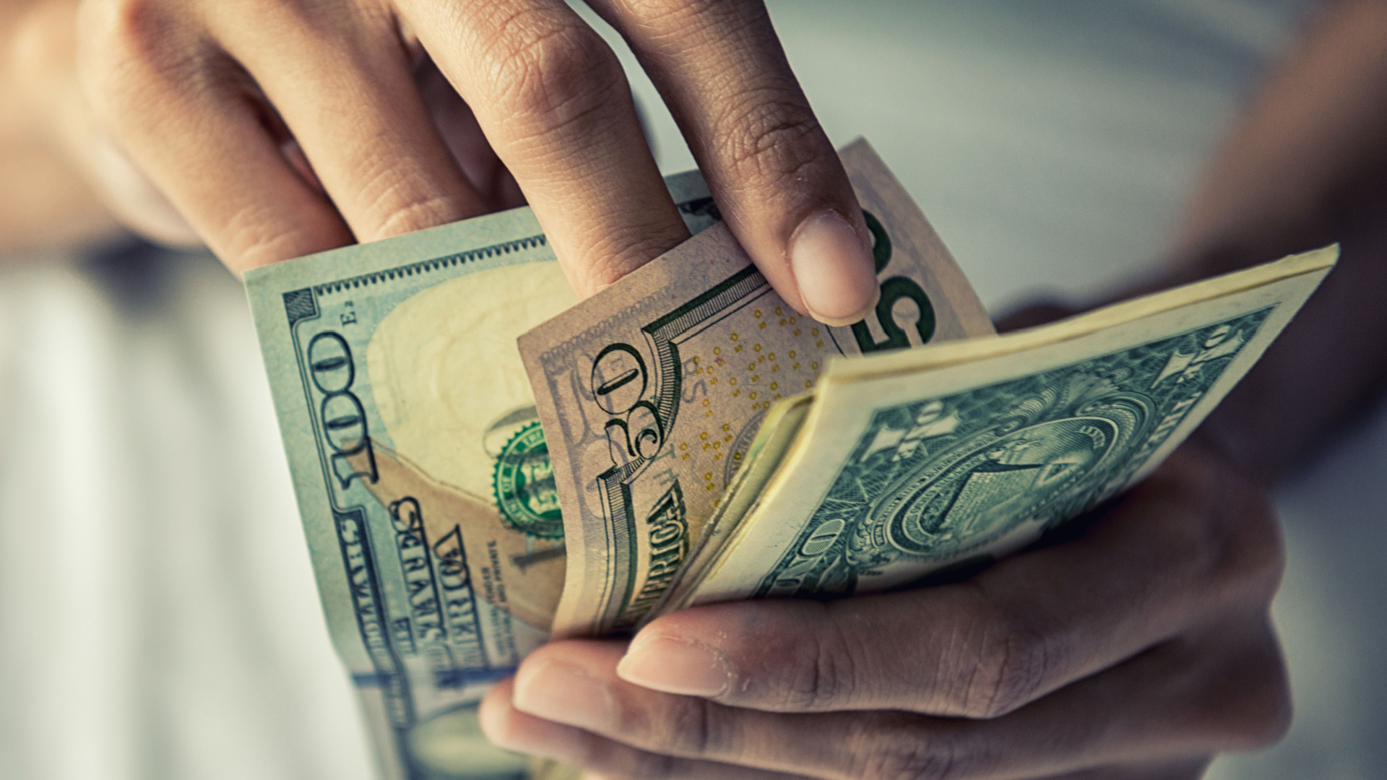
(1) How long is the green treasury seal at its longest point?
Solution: 0.016 m
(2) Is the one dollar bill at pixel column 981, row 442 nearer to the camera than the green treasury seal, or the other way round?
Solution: the one dollar bill
